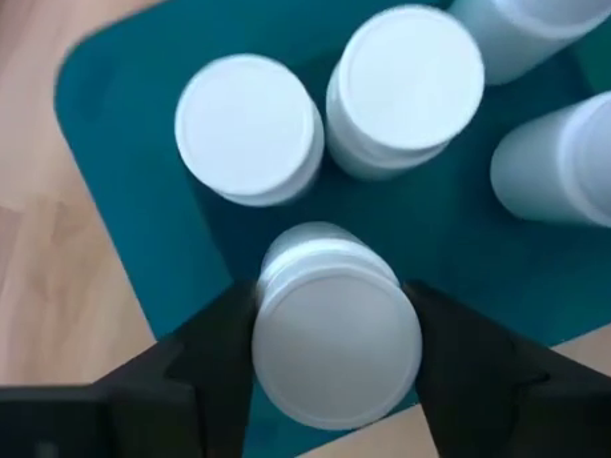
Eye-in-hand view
the round cap at (410, 69) to the white bottle at (605, 165) dist: 0.055 m
the round cap at (410, 69) width estimate: 0.035 m
the round cap at (410, 69) range from camera: 0.105 m
distance camera to the white bottle at (605, 165): 0.108 m
